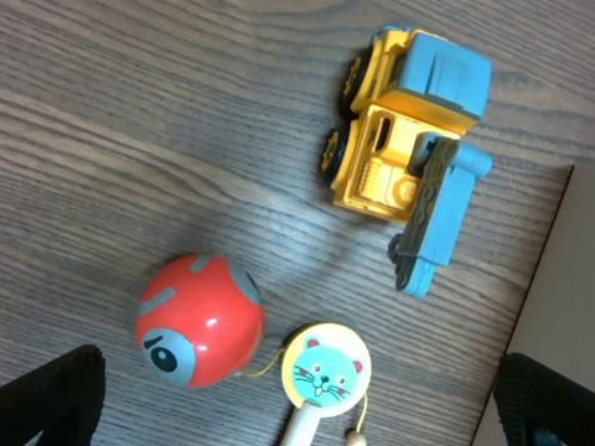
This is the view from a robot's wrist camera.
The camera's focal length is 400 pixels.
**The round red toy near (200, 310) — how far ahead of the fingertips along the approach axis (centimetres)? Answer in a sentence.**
Along where the gripper points, the separation between its tips and the round red toy near (200, 310) is 5.9 cm.

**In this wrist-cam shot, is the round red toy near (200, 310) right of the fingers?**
No.

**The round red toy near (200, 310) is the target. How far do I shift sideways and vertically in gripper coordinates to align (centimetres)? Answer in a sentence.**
It's 4.1 cm left and 3.0 cm down in the gripper's frame.

